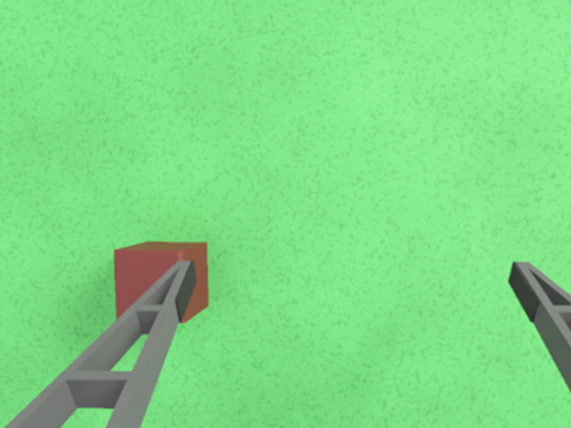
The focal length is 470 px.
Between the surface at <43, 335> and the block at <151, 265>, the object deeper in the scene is the surface at <43, 335>.
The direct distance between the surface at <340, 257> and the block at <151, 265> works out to 8 cm.
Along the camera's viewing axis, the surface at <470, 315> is 19 cm out.
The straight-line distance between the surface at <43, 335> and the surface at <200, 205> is 10 cm.
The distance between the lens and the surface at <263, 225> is 21 cm.
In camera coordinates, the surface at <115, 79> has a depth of 22 cm.
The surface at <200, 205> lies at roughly 21 cm from the camera.
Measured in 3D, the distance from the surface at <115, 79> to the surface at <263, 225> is 9 cm.
